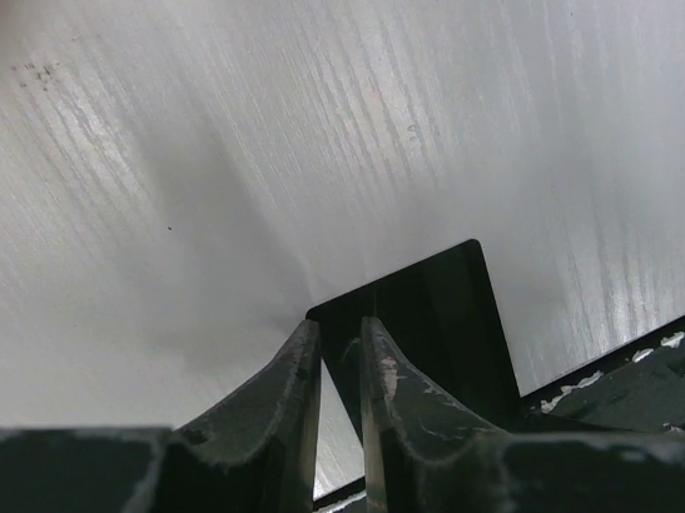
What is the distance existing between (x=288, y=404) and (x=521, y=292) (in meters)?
0.10

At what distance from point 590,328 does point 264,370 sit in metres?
0.12

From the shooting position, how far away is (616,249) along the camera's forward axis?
166 mm

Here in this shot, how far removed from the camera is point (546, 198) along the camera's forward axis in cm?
15.4

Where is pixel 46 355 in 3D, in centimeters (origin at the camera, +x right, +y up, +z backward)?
(-7.5, -2.5, -13.6)

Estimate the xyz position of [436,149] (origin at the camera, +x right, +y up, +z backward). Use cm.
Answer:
(2.4, 2.8, -14.1)

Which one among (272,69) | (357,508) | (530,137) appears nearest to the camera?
(272,69)

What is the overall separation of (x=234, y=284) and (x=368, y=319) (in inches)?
1.42

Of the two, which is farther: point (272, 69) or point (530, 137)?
point (530, 137)

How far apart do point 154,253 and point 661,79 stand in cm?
14.4

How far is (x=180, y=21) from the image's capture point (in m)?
0.12

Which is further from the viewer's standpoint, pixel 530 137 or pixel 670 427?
pixel 670 427

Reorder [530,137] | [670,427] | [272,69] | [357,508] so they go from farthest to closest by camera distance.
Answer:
[670,427], [357,508], [530,137], [272,69]

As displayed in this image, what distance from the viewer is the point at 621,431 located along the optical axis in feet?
0.64

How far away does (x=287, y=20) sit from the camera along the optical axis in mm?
122

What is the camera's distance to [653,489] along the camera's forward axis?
3.1cm

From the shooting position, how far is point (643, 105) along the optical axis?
0.494 feet

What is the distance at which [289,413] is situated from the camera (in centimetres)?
8.3

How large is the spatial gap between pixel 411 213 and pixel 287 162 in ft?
0.12

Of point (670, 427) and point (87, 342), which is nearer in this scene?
point (87, 342)

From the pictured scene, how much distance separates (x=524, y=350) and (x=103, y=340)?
0.12m

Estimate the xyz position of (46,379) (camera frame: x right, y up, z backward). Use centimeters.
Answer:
(-7.6, -3.2, -13.9)

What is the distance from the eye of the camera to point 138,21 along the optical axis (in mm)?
115
